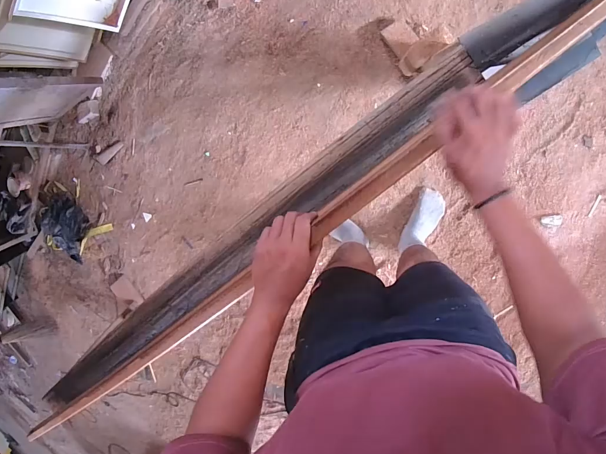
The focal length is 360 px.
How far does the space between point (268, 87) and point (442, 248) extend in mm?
906

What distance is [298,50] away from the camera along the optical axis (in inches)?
47.50

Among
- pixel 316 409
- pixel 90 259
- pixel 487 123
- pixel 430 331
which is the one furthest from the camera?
pixel 90 259

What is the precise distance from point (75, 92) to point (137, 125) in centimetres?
32.6

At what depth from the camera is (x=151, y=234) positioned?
1.55 m

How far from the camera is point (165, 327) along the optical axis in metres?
0.75

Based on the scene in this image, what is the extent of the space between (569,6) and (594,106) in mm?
943

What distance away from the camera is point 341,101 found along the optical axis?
4.053ft

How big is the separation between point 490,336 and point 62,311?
7.541 feet

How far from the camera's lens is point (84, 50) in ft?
4.15

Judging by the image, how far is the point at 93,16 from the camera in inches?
44.80

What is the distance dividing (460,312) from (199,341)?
55.27 inches

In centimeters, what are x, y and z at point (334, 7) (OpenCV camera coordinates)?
(9.5, -79.0, 112.1)

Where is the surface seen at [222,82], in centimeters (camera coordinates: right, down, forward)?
(-32.4, -55.3, 129.8)

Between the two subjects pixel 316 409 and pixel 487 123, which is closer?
pixel 316 409

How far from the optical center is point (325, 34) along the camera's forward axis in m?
1.16

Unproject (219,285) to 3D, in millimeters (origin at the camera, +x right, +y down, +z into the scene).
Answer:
(-169, 117, 703)

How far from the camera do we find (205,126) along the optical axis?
4.449ft

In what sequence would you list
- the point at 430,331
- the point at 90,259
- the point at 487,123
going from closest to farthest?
1. the point at 487,123
2. the point at 430,331
3. the point at 90,259

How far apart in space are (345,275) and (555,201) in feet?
3.15

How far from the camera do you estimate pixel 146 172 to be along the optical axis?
1458 millimetres
